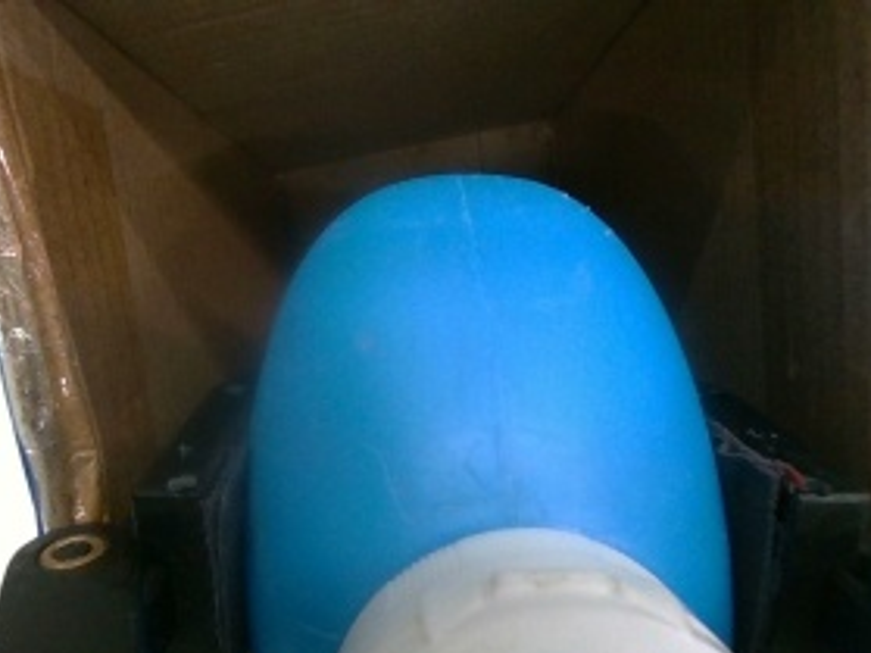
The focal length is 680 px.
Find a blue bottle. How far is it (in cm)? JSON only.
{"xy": [479, 401], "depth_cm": 7.1}
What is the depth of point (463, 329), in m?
0.074
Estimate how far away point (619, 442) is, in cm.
7.2
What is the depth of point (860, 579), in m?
0.069
